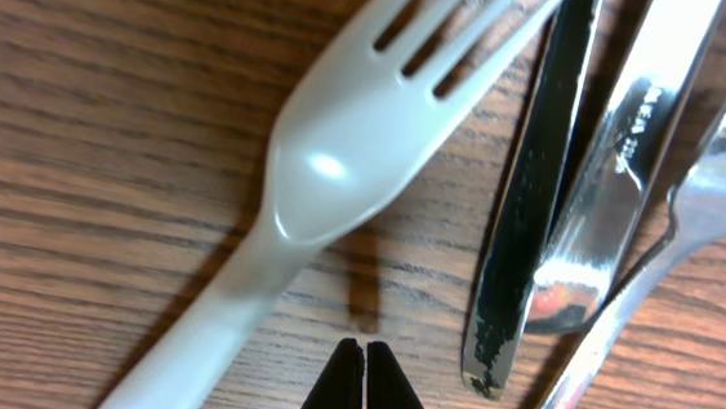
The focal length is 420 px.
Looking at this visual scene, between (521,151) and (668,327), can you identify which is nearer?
(521,151)

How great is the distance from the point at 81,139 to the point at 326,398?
6.3cm

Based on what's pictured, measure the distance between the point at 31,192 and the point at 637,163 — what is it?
116 millimetres

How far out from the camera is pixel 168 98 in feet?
0.240

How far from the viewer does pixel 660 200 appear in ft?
0.275

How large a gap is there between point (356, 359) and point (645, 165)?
0.066 m

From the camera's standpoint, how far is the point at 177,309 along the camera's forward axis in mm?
97

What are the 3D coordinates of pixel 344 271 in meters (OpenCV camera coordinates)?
(-0.004, 0.015, 0.092)

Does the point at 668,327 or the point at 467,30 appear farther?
the point at 668,327

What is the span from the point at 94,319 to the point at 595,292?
115 millimetres

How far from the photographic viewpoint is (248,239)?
0.087 meters

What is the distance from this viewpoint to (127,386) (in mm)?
106

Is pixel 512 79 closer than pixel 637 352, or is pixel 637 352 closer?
pixel 512 79

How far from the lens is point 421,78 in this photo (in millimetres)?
68

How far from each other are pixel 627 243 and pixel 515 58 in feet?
0.153

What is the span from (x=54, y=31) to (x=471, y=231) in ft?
0.271

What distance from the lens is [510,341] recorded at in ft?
0.310

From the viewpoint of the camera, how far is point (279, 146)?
0.242 ft

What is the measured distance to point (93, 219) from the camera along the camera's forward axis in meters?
0.085

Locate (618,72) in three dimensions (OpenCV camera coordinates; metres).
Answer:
(0.043, -0.022, 0.070)

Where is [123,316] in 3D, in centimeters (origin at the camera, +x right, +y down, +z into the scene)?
(-5.6, 2.6, 9.8)
